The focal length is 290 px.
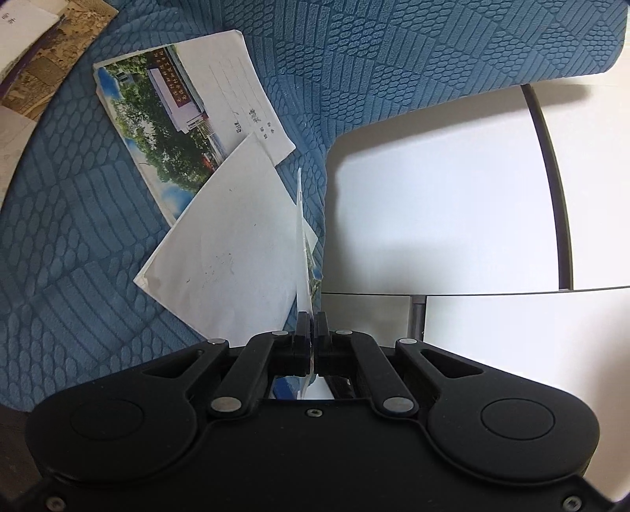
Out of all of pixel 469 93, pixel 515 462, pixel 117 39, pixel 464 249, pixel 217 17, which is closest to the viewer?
pixel 515 462

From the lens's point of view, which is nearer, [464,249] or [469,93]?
[469,93]

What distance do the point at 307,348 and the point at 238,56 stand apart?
0.31 meters

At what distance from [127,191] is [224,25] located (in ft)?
0.72

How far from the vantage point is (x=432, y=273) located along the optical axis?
0.42 metres

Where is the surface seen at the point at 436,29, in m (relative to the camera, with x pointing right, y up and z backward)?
(0.138, 0.244, -0.238)

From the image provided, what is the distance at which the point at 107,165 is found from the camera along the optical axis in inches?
6.58

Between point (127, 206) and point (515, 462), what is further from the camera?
point (127, 206)

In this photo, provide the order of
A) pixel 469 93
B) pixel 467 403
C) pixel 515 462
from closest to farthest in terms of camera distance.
pixel 515 462
pixel 467 403
pixel 469 93

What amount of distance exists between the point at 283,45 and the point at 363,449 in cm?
37.3

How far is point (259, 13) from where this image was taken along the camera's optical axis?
239 mm

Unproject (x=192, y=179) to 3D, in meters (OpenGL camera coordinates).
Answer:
(-0.102, 0.059, -0.231)

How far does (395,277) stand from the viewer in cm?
45.1

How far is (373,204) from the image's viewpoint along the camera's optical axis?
496 millimetres

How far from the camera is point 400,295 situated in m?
0.44

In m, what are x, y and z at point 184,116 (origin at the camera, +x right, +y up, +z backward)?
(-0.113, 0.116, -0.224)

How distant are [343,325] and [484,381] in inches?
17.06

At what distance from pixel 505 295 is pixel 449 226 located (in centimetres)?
13.7

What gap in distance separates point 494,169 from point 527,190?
0.06m

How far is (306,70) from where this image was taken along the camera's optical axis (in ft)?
1.06

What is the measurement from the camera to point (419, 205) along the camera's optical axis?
0.45m

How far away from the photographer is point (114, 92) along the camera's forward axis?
163 millimetres

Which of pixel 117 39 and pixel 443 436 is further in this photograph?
pixel 117 39
